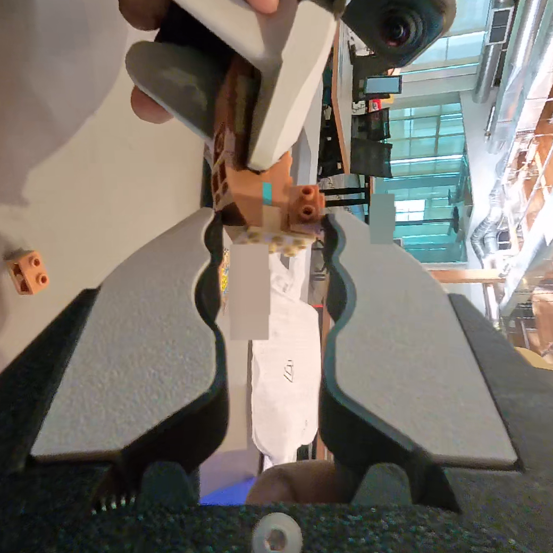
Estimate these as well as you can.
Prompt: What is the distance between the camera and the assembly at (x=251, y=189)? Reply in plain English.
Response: Seen from the camera, the assembly at (x=251, y=189) lies at a depth of 5.2 inches.

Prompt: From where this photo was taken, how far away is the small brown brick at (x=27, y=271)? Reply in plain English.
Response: By my estimate, the small brown brick at (x=27, y=271) is 6.8 inches from the camera.

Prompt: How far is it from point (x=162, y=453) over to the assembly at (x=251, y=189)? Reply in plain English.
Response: The assembly at (x=251, y=189) lies at a distance from point (x=162, y=453) of about 3.3 inches.

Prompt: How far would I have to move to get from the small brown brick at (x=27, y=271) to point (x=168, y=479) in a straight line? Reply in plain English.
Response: The segment joining the small brown brick at (x=27, y=271) and point (x=168, y=479) has a length of 5.7 inches.

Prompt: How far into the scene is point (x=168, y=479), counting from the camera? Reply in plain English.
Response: In camera coordinates, point (x=168, y=479) has a depth of 2.4 inches.

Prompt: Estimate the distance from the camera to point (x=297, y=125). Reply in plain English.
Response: The camera sees point (x=297, y=125) at a depth of 5.4 inches.

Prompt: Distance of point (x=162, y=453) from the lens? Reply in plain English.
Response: The distance between the camera and point (x=162, y=453) comes out to 2.7 inches.

